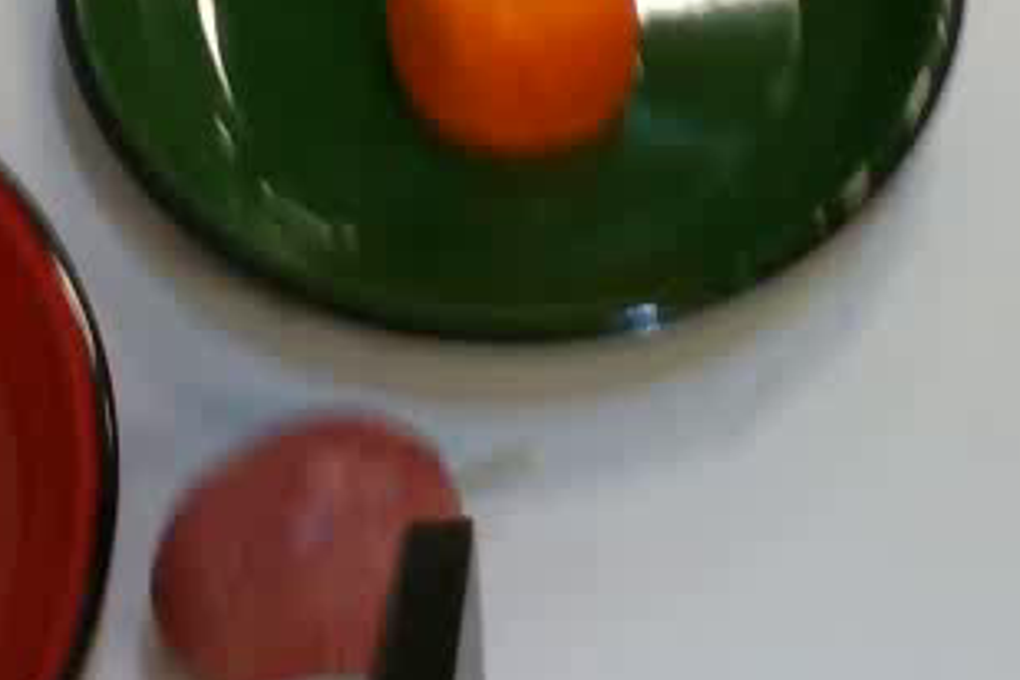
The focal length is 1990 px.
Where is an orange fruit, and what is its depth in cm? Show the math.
Pixel: (513, 18)
Edge pixels: (387, 1), (632, 1)
Apparent size = 632 - 387 = 245 px
Physical size ~ 6.0 cm
Depth = focal length * physical size / apparent size = 1990 * 6.0 / 245 = 48.7 cm
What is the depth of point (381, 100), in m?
0.502
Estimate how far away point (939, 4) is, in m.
0.492
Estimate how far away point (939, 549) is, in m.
0.448
